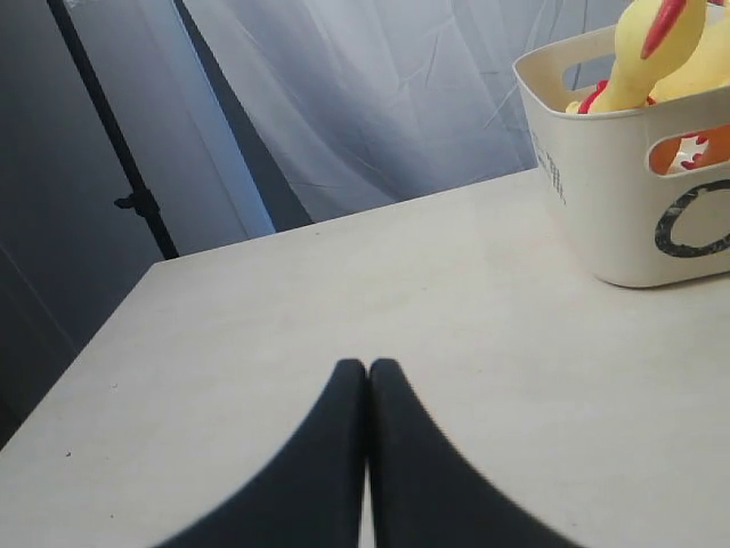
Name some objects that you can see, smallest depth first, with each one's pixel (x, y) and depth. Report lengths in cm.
1. beige plastic basket: [629, 224]; 38.9 cm
2. black tripod stand: [140, 199]; 83.5 cm
3. white plastic curtain: [361, 105]; 84.2 cm

